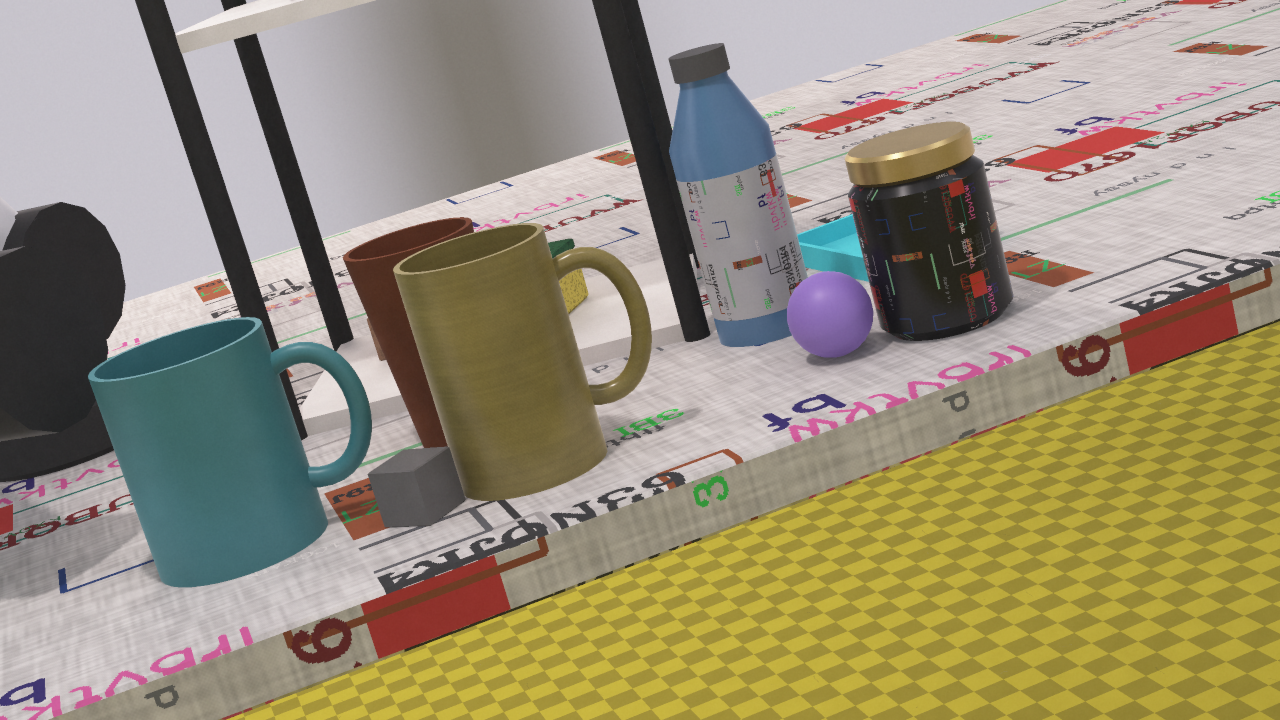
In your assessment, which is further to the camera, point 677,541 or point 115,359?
point 115,359

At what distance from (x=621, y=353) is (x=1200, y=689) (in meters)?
1.358

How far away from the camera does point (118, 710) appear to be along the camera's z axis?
2.633 feet

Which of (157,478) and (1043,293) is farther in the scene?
(1043,293)

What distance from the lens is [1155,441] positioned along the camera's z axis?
297.3 centimetres

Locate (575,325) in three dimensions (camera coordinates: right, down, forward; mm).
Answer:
(-38, -20, 1142)

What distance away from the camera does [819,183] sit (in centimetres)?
139.4

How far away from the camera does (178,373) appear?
2.858 feet

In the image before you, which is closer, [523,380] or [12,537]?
[523,380]

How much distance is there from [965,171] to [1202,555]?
1.745 metres

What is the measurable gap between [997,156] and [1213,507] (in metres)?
1.508

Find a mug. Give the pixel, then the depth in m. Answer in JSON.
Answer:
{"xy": [514, 357], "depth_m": 0.882}

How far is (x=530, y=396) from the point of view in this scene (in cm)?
88.8

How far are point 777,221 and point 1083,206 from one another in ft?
0.700

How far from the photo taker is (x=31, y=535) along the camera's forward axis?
1061 millimetres

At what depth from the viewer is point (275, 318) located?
145.5 centimetres

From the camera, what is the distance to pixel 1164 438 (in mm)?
2975

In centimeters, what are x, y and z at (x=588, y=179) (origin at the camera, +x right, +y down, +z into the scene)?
(-4.4, -15.4, 166.9)

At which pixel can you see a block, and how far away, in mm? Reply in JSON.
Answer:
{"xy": [416, 487], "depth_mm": 888}
